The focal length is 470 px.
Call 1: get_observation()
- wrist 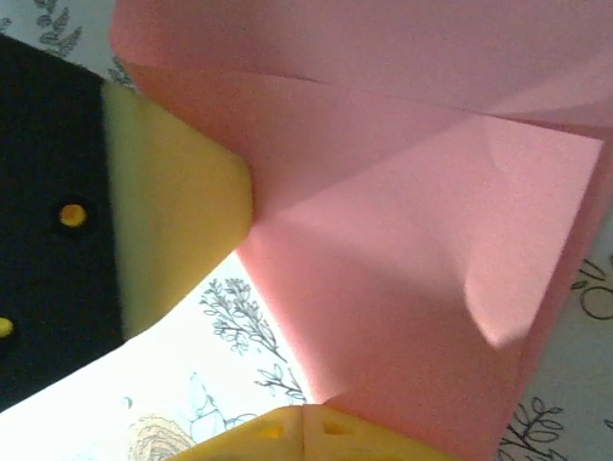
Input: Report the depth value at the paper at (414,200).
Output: Around 8.0 centimeters
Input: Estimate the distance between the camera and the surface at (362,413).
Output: Around 9.4 centimeters
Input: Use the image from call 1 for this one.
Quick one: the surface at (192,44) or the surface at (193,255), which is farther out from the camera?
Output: The surface at (192,44)
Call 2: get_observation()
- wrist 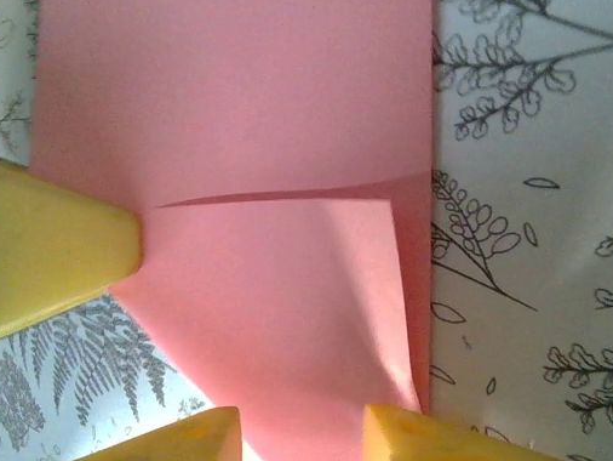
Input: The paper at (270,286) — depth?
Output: Around 10.7 centimeters
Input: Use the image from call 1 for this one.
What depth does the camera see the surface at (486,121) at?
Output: Around 7.3 centimeters
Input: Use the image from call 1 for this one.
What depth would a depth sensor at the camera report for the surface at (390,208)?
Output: Around 8.3 centimeters
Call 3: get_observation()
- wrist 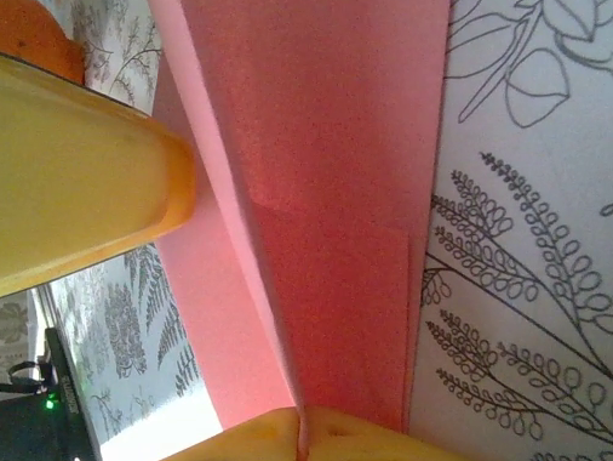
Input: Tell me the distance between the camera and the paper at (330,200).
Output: Around 9.0 centimeters
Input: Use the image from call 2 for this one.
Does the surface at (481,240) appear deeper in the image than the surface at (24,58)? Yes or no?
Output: No
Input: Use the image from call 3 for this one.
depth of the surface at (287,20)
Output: Around 9.2 centimeters
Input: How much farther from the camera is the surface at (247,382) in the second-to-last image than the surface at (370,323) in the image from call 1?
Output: 2.7 centimeters
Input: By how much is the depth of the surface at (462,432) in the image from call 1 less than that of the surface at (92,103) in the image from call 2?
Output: 5.7 centimeters
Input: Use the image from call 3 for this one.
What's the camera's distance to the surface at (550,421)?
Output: Around 6.3 centimeters
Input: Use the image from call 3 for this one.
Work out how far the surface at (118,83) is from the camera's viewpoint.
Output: Around 22.6 centimeters
